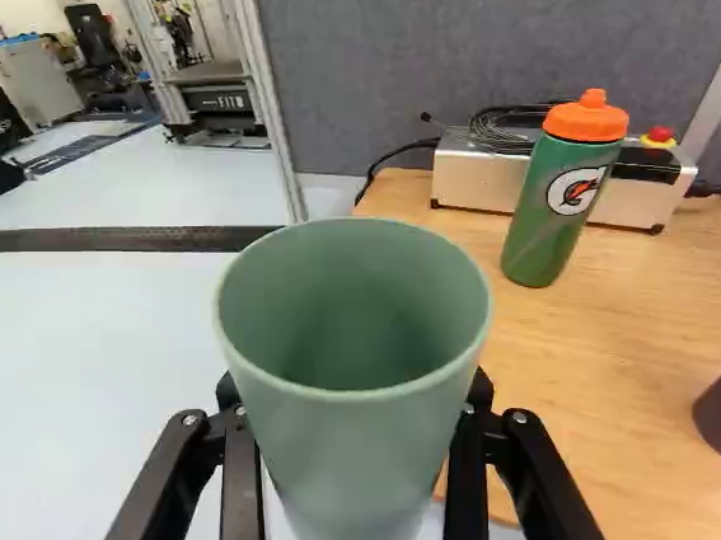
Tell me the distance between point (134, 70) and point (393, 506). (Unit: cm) approx 670.5 cm
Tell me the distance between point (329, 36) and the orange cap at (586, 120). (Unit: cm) approx 55.0 cm
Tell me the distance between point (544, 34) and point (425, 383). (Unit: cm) approx 67.5 cm
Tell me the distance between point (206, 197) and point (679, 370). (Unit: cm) approx 241.1 cm
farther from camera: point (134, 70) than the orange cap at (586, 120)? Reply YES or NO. YES
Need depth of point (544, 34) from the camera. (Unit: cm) 50.8 cm, roughly.
